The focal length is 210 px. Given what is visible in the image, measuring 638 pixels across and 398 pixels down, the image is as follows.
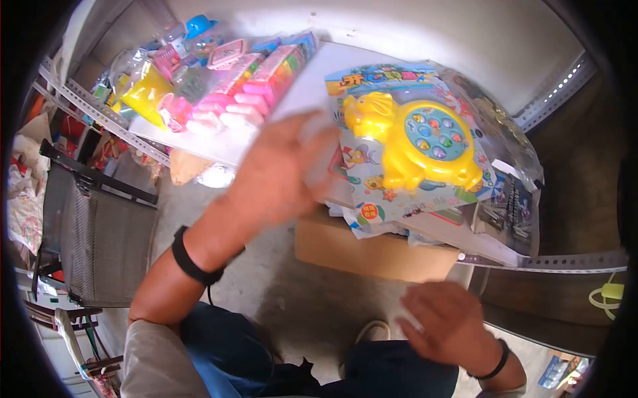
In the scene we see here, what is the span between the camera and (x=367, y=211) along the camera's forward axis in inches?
10.97

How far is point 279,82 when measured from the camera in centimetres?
33.8

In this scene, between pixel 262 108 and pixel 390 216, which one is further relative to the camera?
pixel 262 108

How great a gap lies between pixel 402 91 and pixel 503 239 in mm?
355

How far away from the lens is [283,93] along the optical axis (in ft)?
1.188

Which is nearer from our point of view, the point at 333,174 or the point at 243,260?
the point at 333,174

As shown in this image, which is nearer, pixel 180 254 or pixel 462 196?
pixel 180 254

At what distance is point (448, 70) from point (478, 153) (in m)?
0.235

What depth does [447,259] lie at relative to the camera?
0.466 meters

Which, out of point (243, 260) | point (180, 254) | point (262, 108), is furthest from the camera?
point (243, 260)

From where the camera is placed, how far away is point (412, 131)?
279mm

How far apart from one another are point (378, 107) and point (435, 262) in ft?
1.369

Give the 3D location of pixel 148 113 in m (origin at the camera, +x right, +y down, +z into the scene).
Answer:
(-0.403, -0.214, 0.315)

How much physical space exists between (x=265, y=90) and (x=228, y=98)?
78 millimetres

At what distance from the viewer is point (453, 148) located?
25.9cm

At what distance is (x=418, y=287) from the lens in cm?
23.0

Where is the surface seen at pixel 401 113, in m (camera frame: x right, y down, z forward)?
(0.130, -0.147, 0.288)

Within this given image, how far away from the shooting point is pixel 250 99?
32.0 centimetres

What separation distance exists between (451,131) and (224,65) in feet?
1.651

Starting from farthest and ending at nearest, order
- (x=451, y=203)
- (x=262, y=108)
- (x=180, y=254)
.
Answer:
(x=262, y=108)
(x=451, y=203)
(x=180, y=254)

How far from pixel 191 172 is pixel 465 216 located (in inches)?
33.29

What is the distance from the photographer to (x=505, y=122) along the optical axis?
0.294m

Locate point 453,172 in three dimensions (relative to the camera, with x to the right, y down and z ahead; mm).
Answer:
(198, -48, 259)
